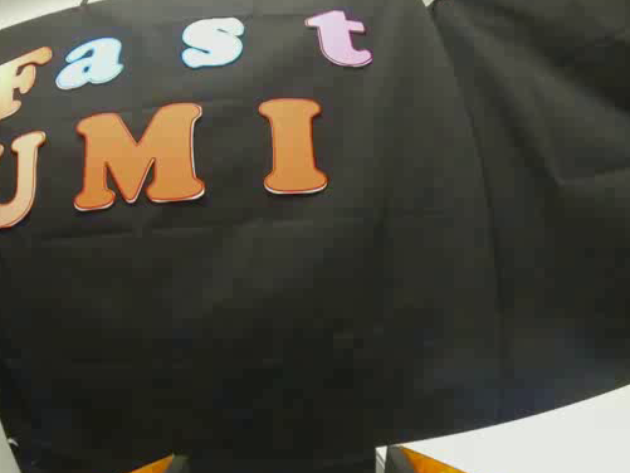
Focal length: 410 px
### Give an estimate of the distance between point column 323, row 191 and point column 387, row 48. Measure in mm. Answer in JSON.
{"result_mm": 662}

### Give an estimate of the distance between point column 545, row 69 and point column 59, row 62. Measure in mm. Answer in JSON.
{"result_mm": 1737}

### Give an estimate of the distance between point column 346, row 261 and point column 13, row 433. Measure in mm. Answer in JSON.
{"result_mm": 1504}

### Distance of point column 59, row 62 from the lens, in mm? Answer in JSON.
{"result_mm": 1148}

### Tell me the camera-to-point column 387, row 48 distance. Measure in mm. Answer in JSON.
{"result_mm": 1266}

